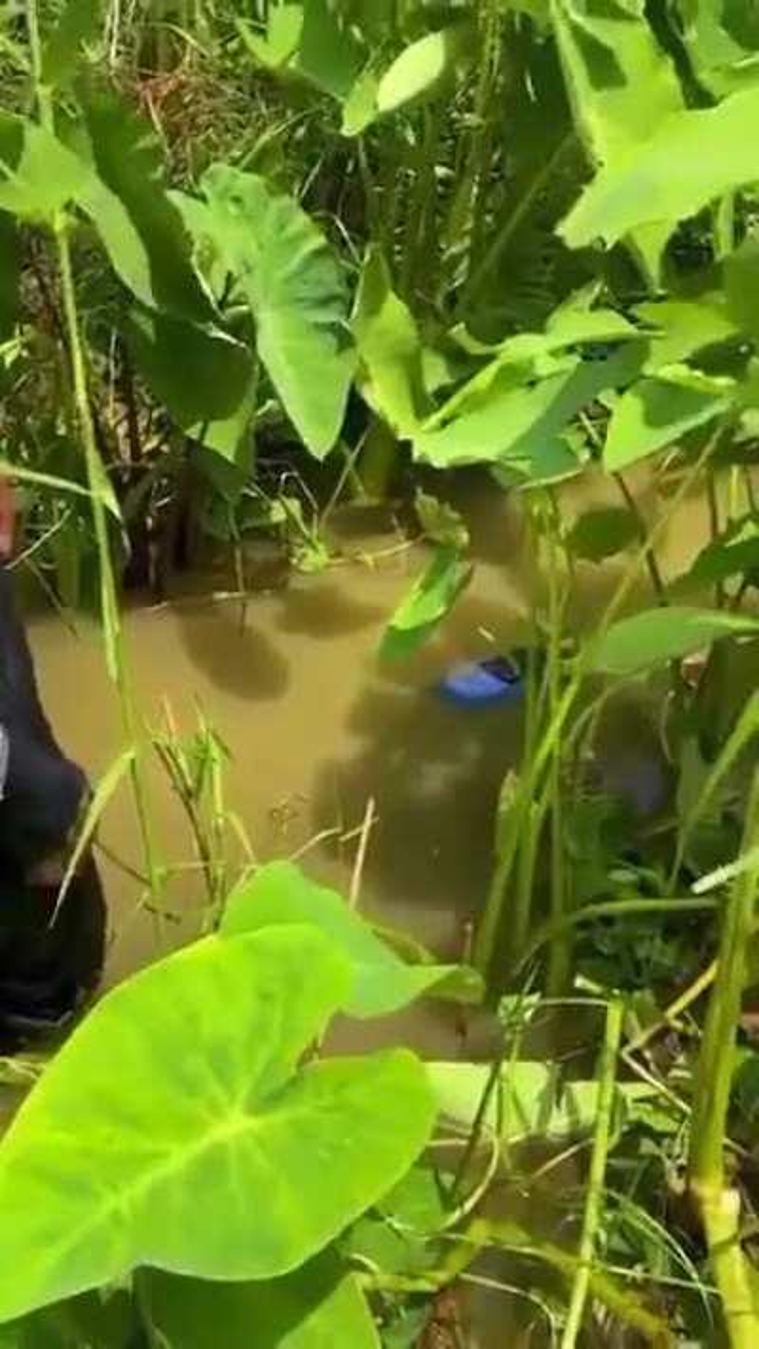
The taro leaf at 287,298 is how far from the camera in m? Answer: 4.92 meters
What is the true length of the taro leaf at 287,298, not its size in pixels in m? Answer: 0.36 meters
